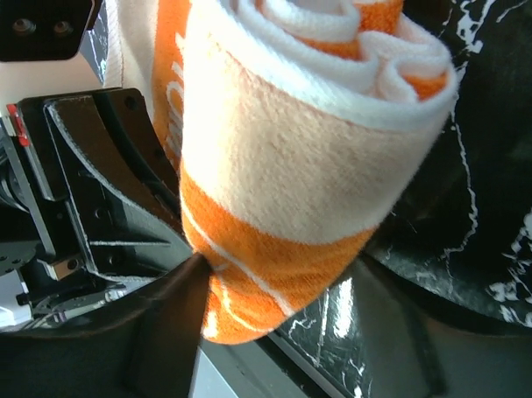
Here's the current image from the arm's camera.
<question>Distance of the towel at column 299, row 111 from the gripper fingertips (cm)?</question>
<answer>Right now, the towel at column 299, row 111 is 8.3 centimetres from the gripper tips.</answer>
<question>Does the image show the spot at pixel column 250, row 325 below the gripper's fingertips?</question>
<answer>Yes.</answer>
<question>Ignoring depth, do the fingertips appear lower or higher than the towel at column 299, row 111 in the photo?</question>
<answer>In the photo, the fingertips appear lower than the towel at column 299, row 111.</answer>
